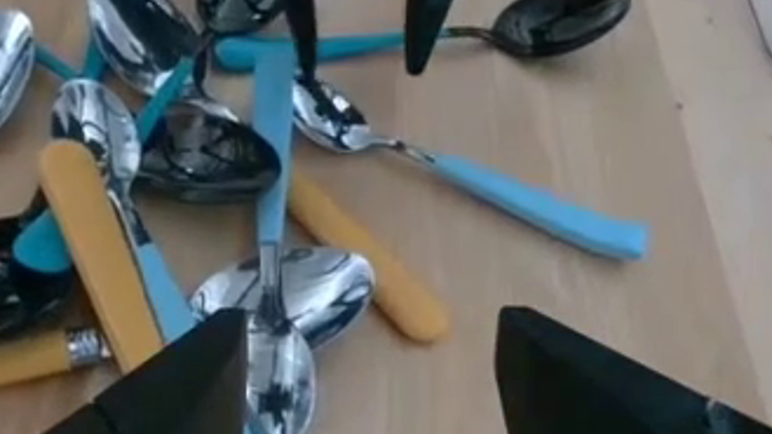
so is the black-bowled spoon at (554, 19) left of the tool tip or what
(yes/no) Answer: No.
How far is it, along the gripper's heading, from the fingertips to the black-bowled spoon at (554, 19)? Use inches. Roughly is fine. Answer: 10 inches.
